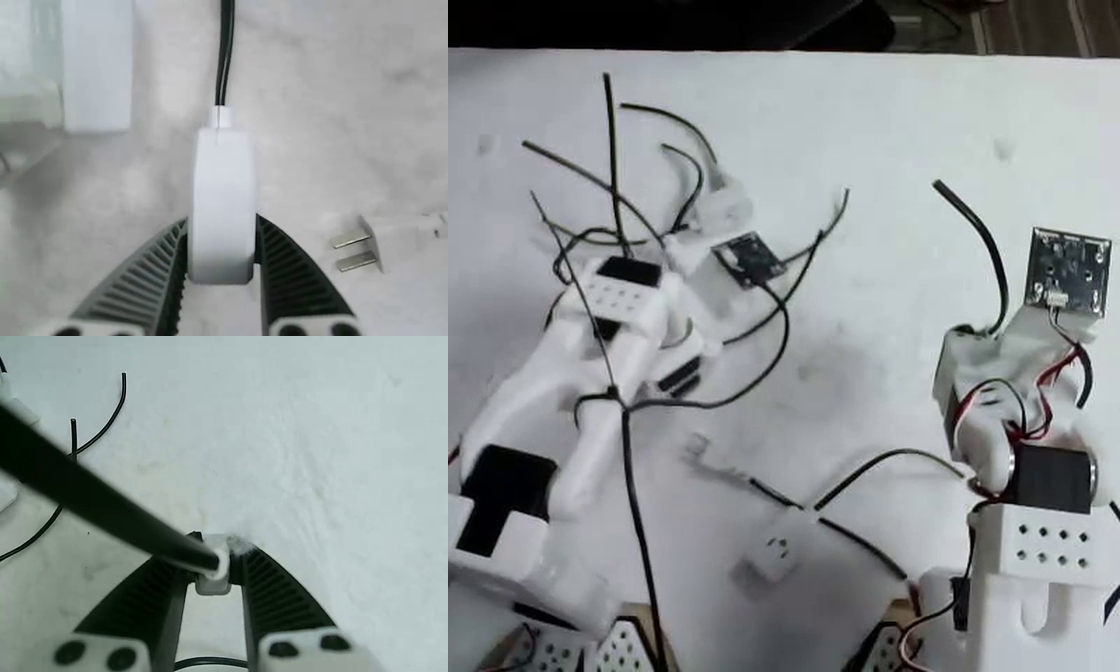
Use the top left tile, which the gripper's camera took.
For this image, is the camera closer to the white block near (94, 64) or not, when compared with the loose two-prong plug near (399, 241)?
yes

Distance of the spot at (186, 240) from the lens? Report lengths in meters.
Looks like 0.113 meters.

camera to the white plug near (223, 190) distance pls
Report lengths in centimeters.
Looks like 10.2 centimeters.

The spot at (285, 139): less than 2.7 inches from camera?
no

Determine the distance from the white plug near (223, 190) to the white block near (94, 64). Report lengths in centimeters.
Best guess: 5.4 centimeters.

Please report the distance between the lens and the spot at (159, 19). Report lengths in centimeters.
10.9 centimeters or so.

